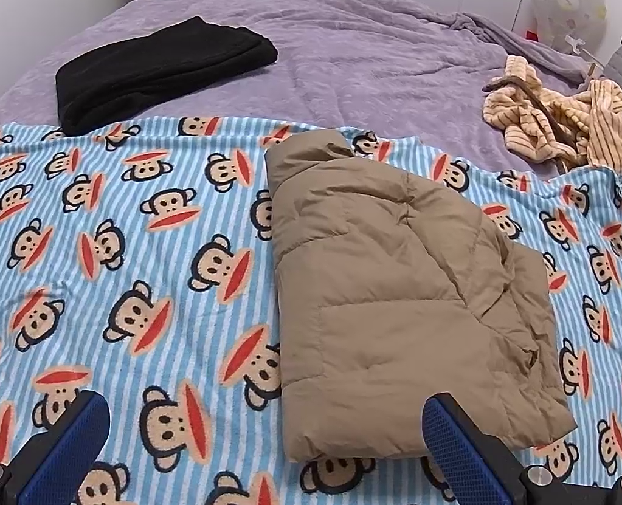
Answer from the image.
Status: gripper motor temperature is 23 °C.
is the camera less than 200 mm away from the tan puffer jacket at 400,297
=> no
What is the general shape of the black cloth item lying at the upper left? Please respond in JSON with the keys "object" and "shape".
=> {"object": "black cloth item", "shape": "roughly rectangular"}
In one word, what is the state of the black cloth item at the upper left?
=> Folded
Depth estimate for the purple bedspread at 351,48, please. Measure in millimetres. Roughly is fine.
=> ~869 mm
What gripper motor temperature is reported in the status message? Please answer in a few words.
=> 23 °C
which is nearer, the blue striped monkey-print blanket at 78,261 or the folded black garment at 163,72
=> the blue striped monkey-print blanket
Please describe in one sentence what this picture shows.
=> A folded tan padded garment lies on a blue striped blanket with a monkey print, with a black cloth item and a crumpled yellowish fabric item further back on a purple cover, and two gripper fingers are visible at the bottom.
